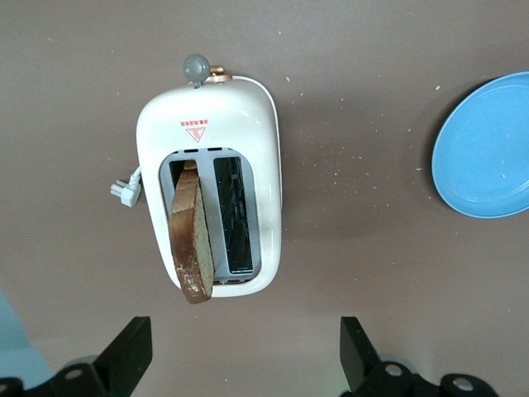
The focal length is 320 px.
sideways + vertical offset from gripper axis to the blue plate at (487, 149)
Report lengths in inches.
right by 12.4 and up by 4.4
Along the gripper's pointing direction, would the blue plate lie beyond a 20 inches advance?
No
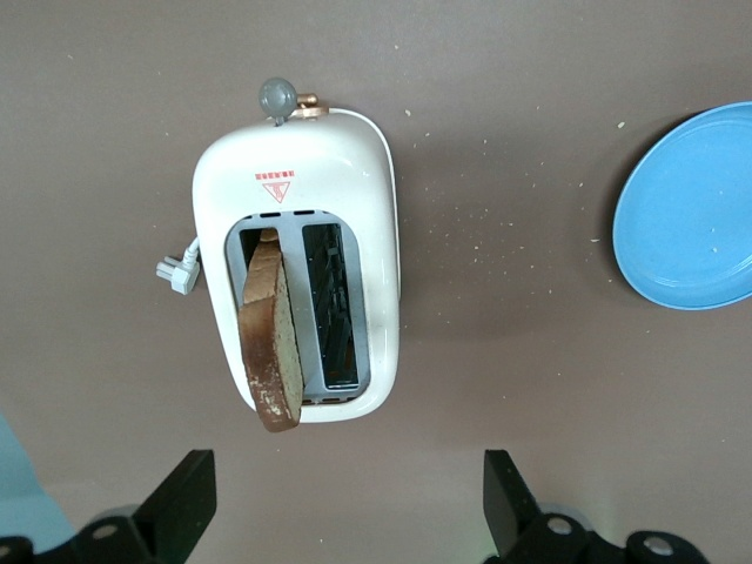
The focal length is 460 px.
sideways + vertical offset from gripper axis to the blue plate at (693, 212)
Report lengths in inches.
right by 12.5 and up by 4.4
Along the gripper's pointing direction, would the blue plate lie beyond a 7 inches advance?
Yes
